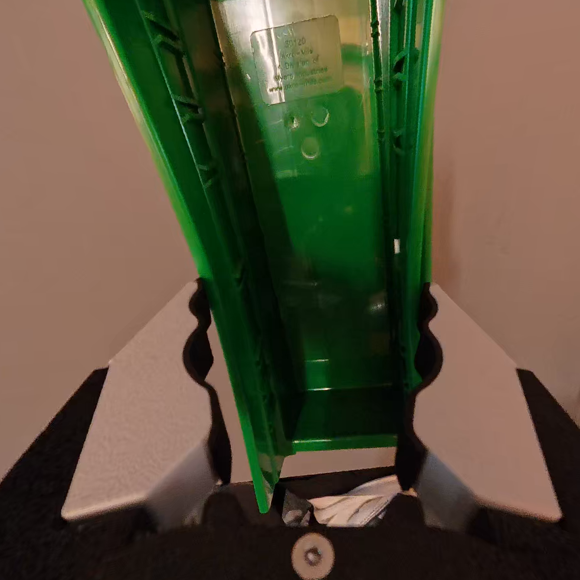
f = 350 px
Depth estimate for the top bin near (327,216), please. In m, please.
0.194
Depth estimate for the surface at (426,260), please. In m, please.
0.128
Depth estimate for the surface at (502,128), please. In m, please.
0.259
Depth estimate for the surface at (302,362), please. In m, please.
0.238
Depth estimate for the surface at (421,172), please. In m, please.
0.116
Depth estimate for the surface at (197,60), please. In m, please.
0.153
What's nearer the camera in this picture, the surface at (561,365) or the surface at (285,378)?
surface at (285,378)
